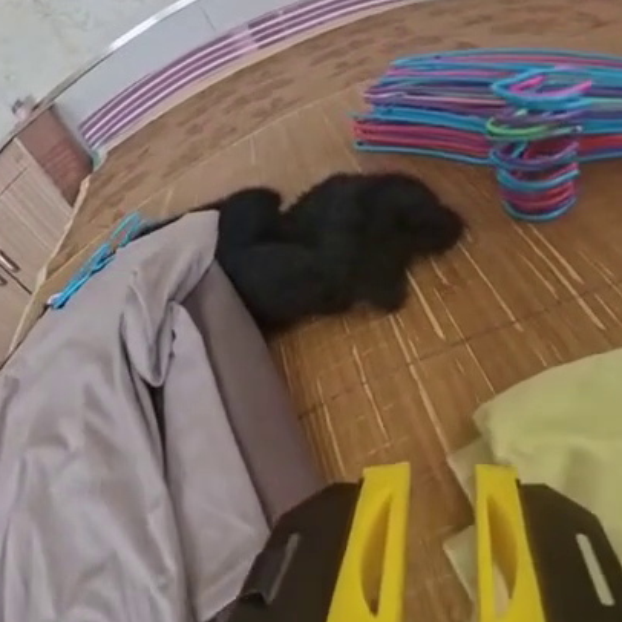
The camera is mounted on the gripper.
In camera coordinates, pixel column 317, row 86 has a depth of 1028 millimetres.
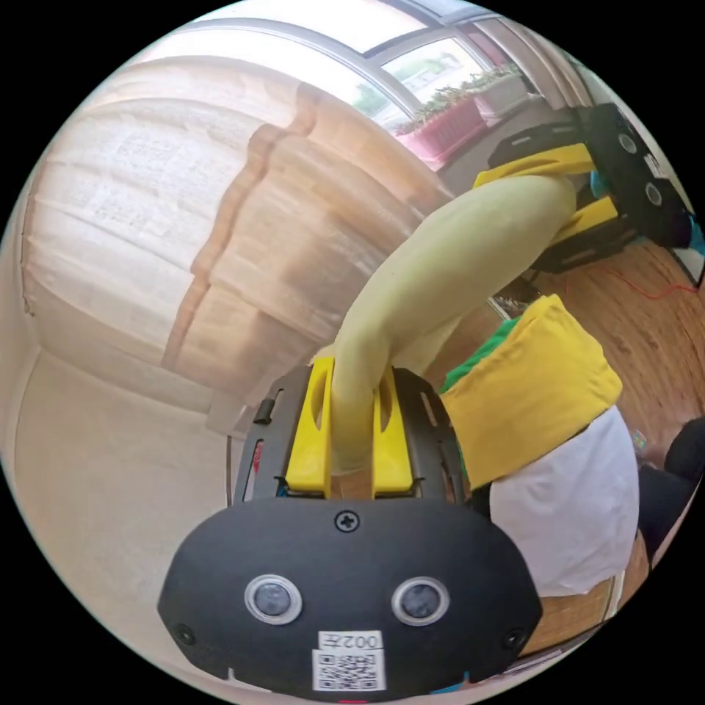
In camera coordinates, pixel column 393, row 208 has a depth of 599 millimetres.
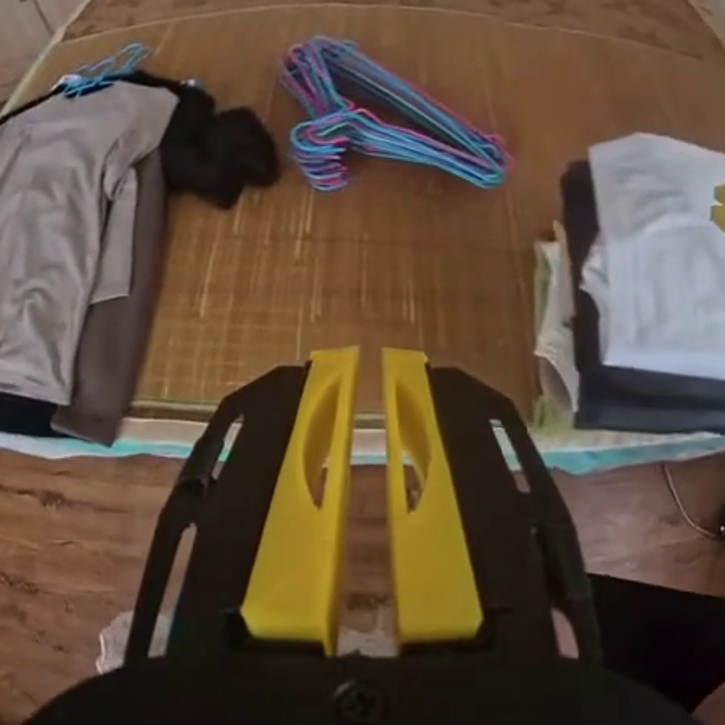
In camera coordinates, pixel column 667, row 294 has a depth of 378 millimetres.
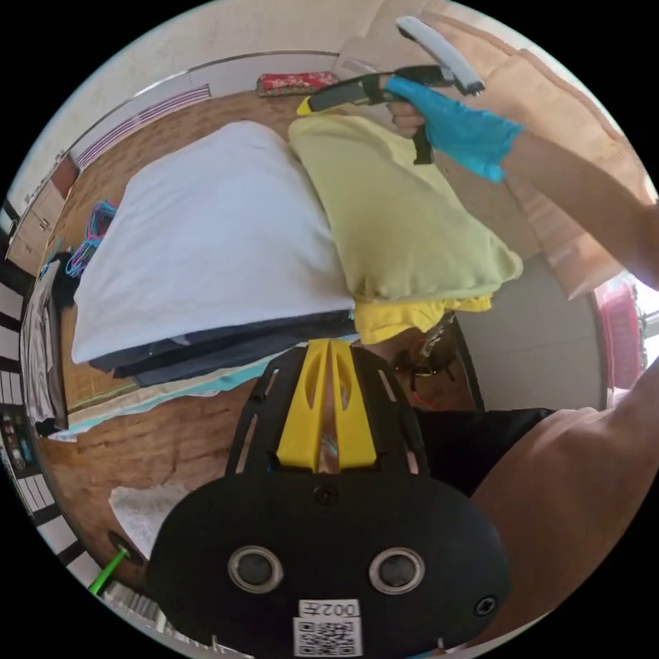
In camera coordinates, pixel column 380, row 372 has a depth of 92 millimetres.
